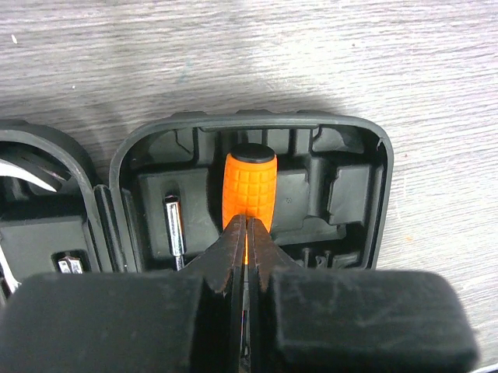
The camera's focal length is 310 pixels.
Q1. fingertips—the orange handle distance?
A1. 2.3 cm.

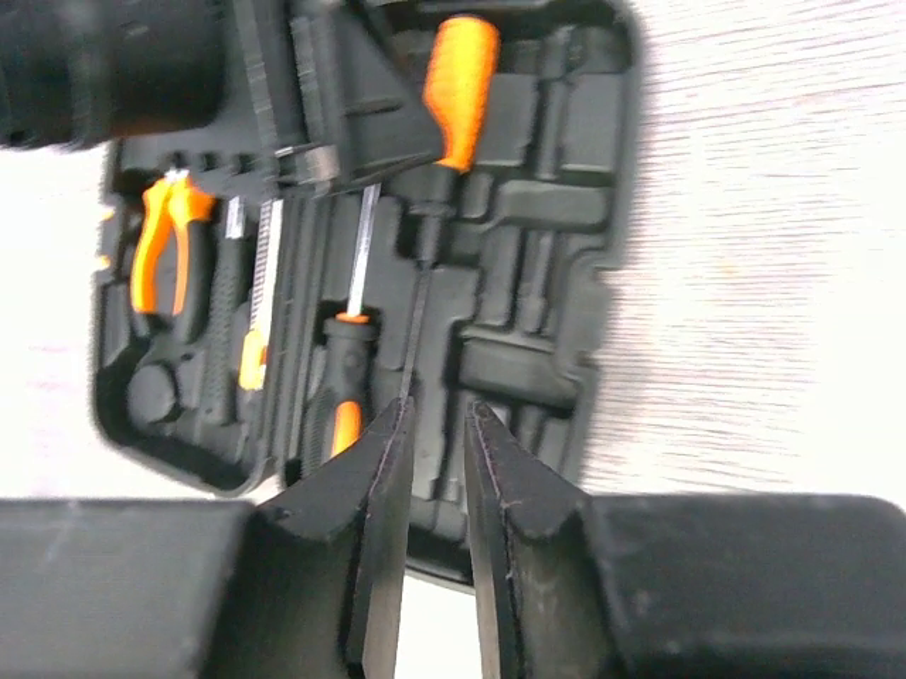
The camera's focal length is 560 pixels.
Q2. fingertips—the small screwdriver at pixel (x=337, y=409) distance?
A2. 13.0 cm.

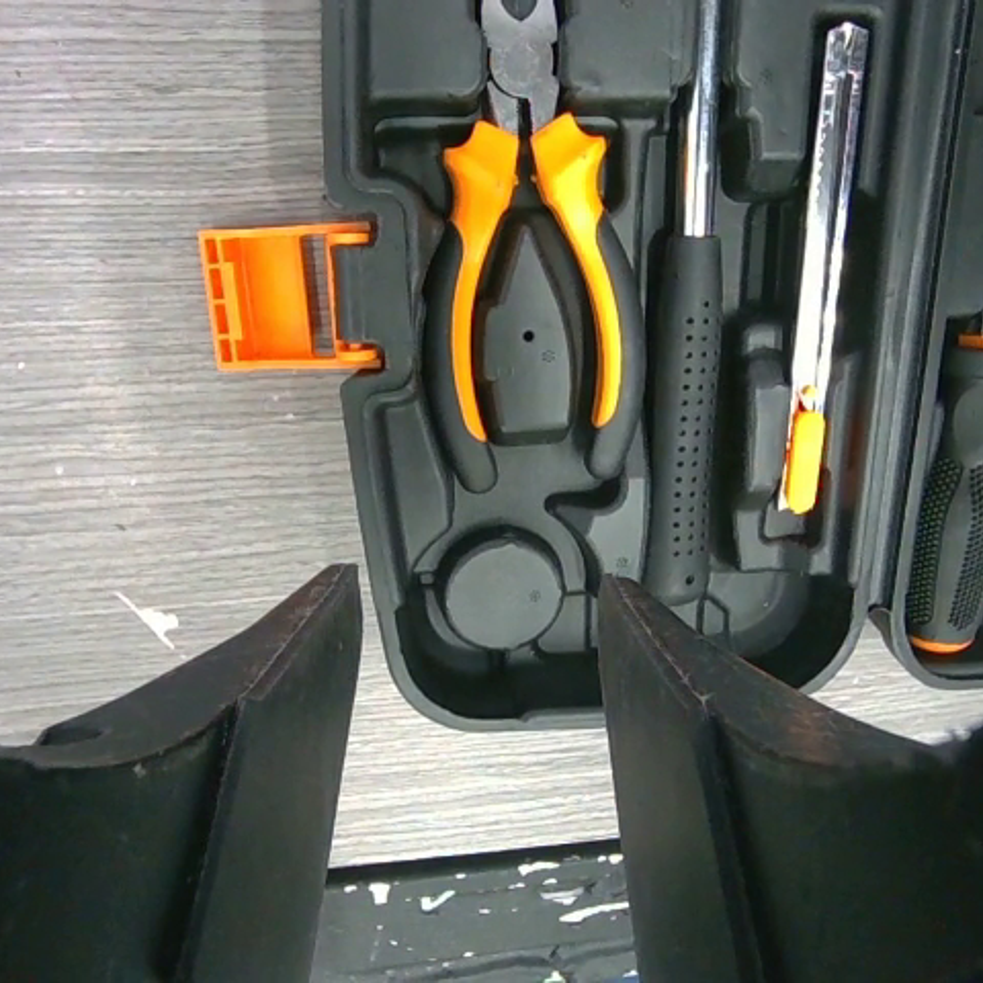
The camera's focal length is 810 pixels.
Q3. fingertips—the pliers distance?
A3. 10.5 cm.

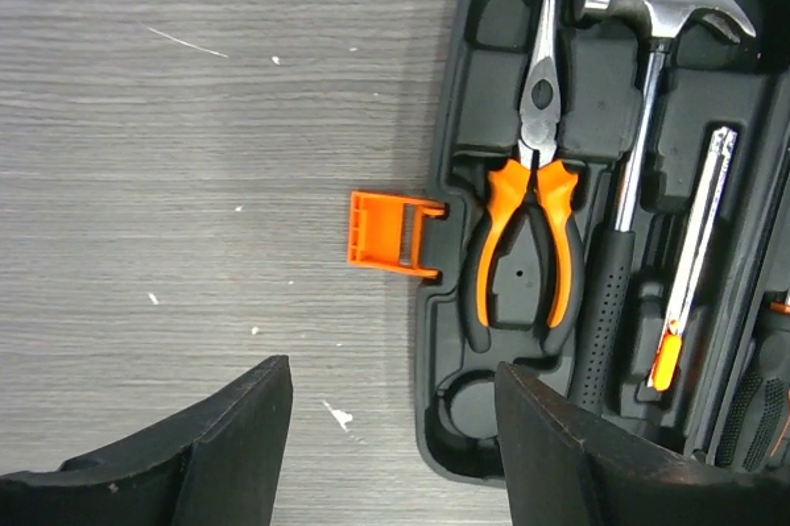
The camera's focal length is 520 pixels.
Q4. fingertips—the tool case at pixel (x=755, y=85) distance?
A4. 20.1 cm.

